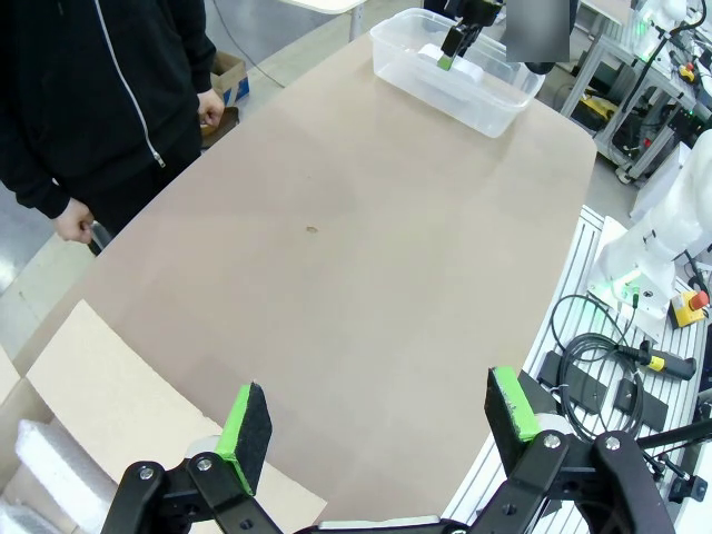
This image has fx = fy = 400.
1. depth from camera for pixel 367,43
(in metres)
0.825 metres or so.
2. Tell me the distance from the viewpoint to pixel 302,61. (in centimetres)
Pixel 302,61 sits about 219.8 centimetres away.
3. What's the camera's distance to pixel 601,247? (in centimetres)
The camera is 80.4 centimetres from pixel 601,247.
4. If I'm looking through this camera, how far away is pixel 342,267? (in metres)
Depth: 0.558 metres.
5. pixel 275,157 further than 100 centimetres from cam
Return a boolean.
false
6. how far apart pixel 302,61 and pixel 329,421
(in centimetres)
Around 227.0 centimetres, point to point.
